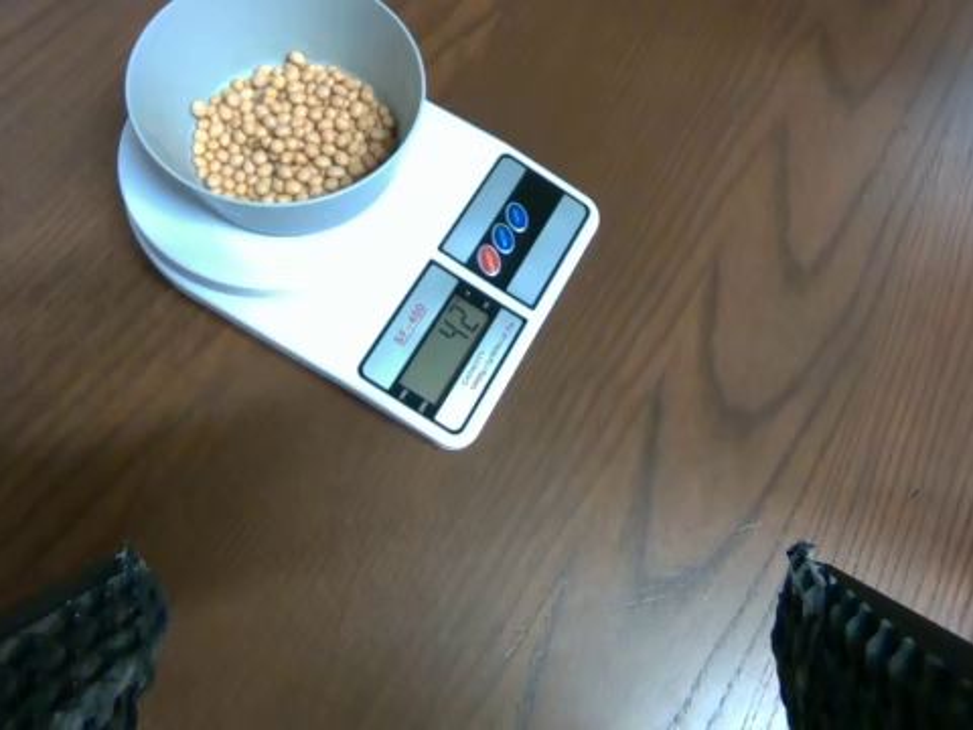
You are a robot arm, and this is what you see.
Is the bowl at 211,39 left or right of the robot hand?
Pretty sure it's left.
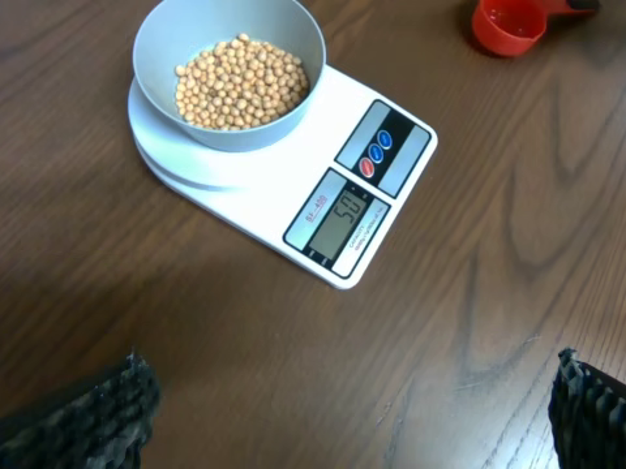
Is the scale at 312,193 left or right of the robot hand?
Pretty sure it's left.
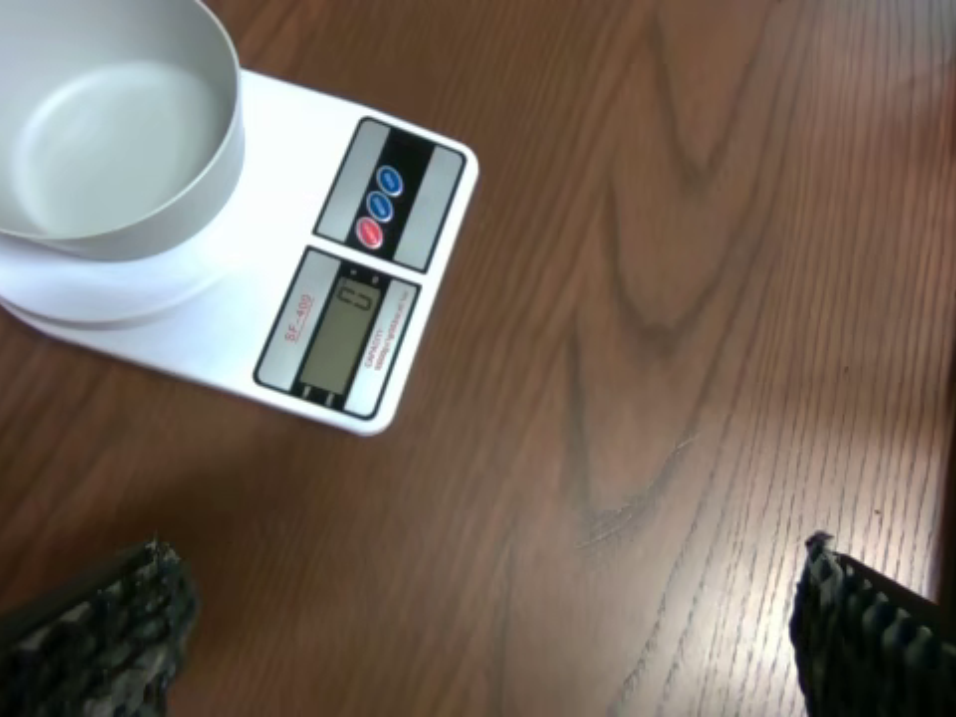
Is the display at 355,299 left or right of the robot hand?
Pretty sure it's left.
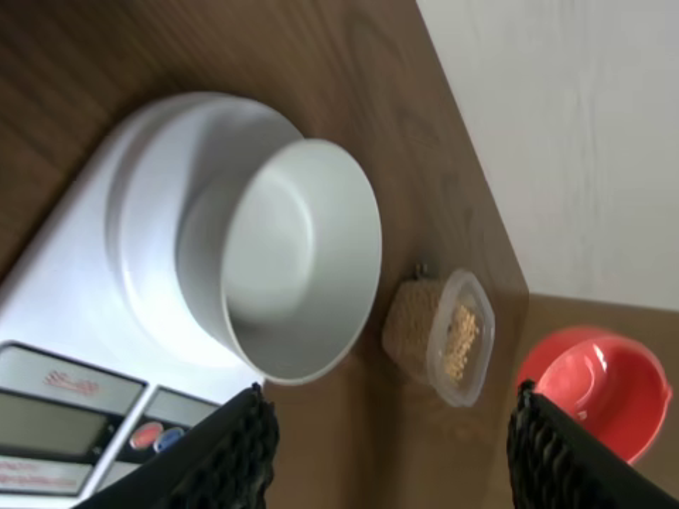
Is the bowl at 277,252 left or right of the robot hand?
Pretty sure it's left.
